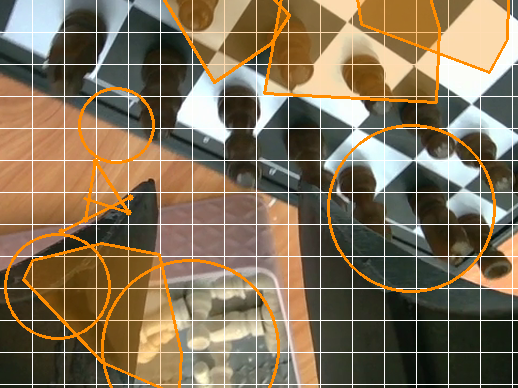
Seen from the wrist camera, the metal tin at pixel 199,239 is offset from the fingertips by 1.5 centimeters to the left.
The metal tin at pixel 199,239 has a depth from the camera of 22.8 centimeters.
